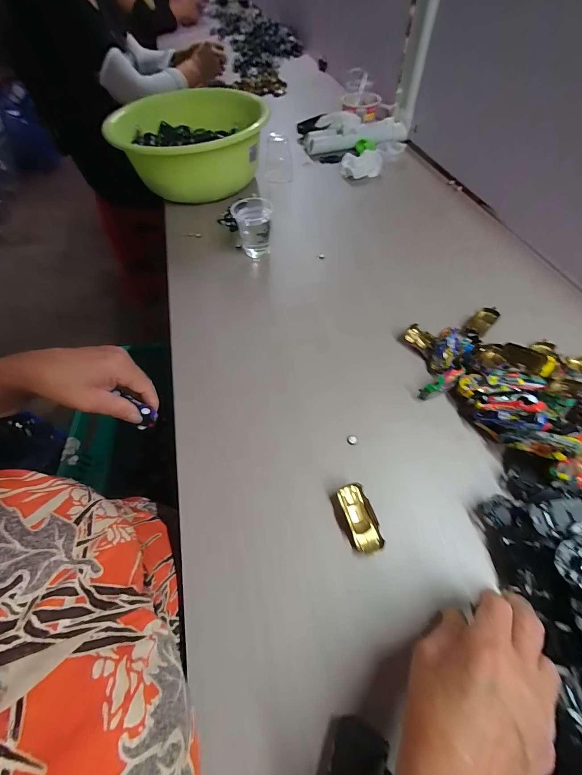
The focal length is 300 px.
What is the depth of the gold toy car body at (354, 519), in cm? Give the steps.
Edges: (342, 486), (372, 553)
Physical size ≈ 7.4 cm
Size in the image = √((372 − 342)² + (553 − 486)²) = 73 px
Depth = focal length × physical size ÷ size in the image = 300 × 7.4 ÷ 73 = 30.4 cm
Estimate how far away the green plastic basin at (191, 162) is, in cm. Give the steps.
Edges: (102, 125), (265, 125)
Physical size ≈ 33.6 cm
Size in the image = 265 − 102 = 163 px
Depth = focal length × physical size ÷ size in the image = 300 × 33.6 ÷ 163 = 61.8 cm
